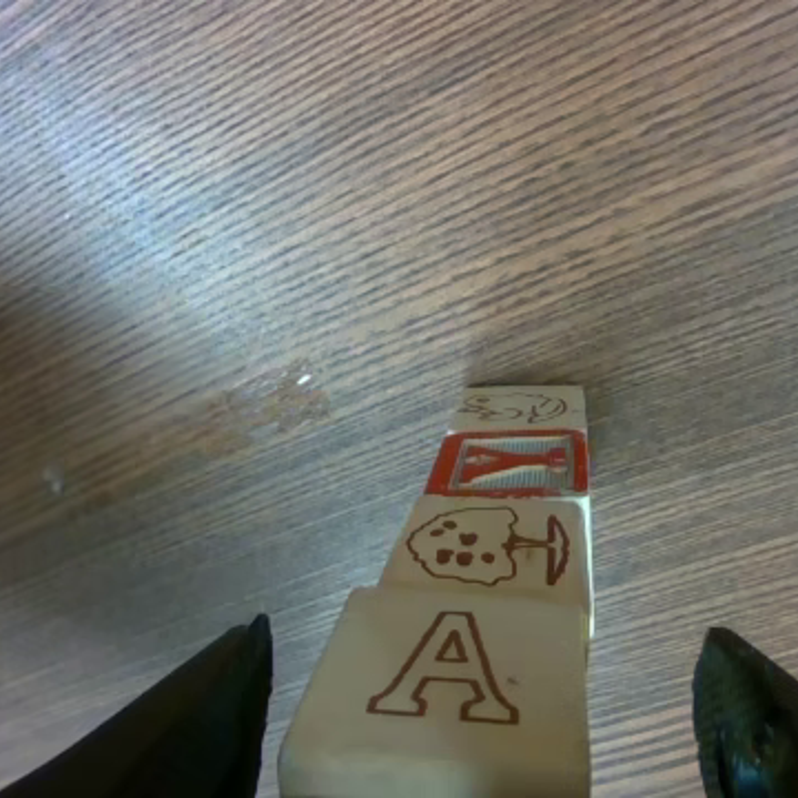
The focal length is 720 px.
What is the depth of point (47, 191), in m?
0.176
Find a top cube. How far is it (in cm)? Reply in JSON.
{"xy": [502, 408], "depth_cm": 16.5}
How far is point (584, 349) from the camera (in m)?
0.176
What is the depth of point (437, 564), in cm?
10.4
